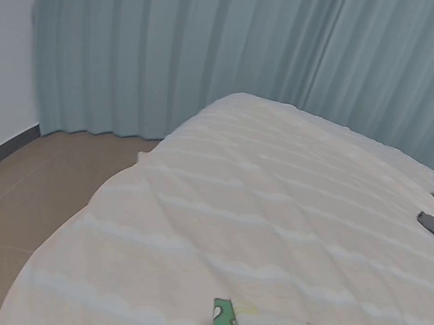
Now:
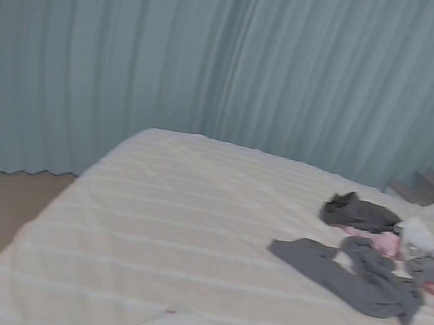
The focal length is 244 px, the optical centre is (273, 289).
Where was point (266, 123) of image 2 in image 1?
[352, 104]
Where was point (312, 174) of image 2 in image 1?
[406, 159]
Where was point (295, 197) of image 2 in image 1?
[409, 178]
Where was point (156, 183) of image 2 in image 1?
[282, 138]
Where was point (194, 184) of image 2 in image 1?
[320, 146]
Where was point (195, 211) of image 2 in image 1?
[338, 171]
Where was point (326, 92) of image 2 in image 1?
[413, 81]
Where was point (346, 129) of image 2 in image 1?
[428, 120]
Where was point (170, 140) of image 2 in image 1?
[268, 105]
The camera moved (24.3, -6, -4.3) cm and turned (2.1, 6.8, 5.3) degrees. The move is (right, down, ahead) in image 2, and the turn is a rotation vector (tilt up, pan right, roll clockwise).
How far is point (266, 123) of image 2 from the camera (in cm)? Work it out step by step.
Match in image 1: (352, 104)
Lens distortion: too large to triangulate
Depth by eye ≈ 122.7 cm
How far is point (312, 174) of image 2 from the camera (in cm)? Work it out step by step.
Match in image 1: (406, 159)
Lens distortion: too large to triangulate
Depth by eye ≈ 106.2 cm
